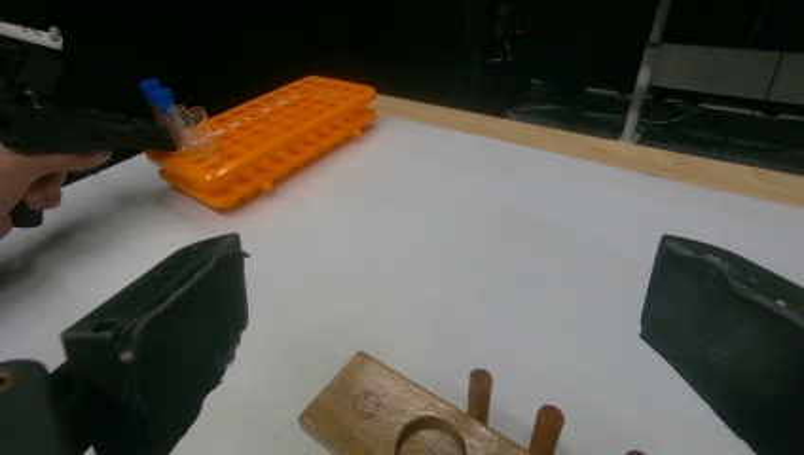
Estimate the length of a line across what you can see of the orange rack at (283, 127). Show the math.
Physical size ≈ 24.5 cm
Opposite edges: (175, 186), (370, 89)
Apparent size = √((370 - 175)² + (186 - 89)²) = 218 px
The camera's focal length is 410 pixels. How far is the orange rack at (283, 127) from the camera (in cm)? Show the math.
Depth = focal length · physical size / apparent size = 410 · 24.5 / 218 = 46.1 cm
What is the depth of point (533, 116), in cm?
191.9
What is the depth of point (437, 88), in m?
1.626
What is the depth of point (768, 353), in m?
0.062
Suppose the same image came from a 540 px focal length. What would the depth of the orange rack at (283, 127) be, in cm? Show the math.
Depth = focal length · physical size / apparent size = 540 · 24.5 / 218 = 60.7 cm
